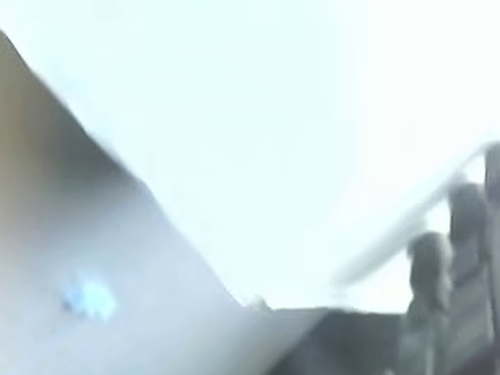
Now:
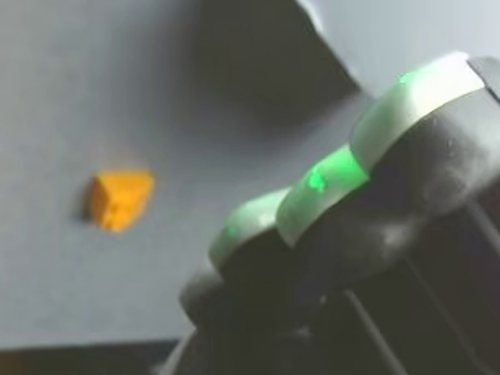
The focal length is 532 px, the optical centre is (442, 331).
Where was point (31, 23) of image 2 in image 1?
out of view
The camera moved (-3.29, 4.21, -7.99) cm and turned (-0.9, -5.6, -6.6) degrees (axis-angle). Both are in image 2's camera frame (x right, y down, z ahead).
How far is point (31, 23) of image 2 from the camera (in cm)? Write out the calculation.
Same point in image 1: out of view, so can't triangulate
Depth ~ 22.5 cm
